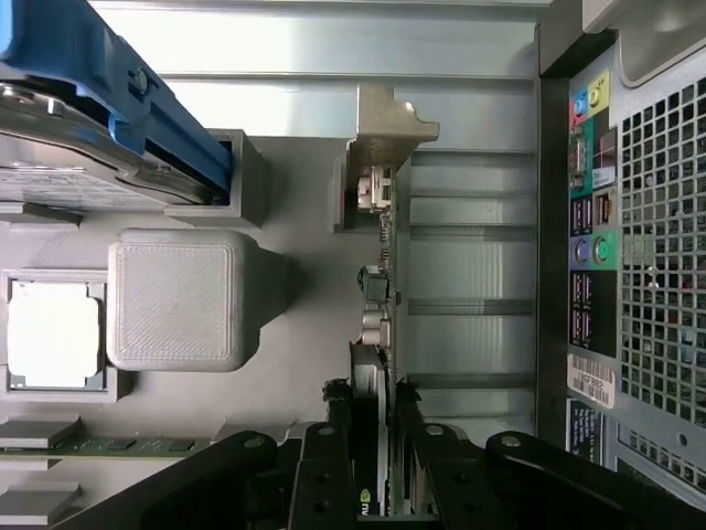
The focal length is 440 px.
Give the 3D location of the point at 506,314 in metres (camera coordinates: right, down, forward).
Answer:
(0.082, 0.023, 0.230)

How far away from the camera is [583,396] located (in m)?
0.20

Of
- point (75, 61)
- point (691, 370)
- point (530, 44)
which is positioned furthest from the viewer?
point (530, 44)

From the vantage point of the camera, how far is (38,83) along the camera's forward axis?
78 millimetres

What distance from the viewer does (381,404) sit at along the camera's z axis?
137 mm

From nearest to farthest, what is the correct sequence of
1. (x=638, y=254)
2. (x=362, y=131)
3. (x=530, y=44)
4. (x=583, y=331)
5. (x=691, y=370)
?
(x=362, y=131)
(x=691, y=370)
(x=638, y=254)
(x=583, y=331)
(x=530, y=44)

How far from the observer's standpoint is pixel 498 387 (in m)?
0.23

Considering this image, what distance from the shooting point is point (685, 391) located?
144mm

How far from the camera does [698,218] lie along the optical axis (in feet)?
0.45

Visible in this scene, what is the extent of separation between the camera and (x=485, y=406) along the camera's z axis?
0.23 m

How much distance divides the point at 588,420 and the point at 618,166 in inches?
4.84

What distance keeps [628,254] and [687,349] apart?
0.142ft

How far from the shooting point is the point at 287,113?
0.23 m

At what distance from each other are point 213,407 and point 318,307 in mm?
76

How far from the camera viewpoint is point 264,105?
0.754ft

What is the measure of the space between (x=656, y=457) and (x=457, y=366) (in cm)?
9.3

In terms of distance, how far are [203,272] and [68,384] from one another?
0.18 metres

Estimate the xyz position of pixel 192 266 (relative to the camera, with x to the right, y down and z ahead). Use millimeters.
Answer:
(-31, -1, 85)

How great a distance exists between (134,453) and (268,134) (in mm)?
172

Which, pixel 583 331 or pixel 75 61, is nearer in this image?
pixel 75 61

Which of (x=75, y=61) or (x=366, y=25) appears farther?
(x=366, y=25)

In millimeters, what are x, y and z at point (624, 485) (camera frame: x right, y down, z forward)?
(54, 42, 84)

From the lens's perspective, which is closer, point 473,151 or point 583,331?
point 583,331
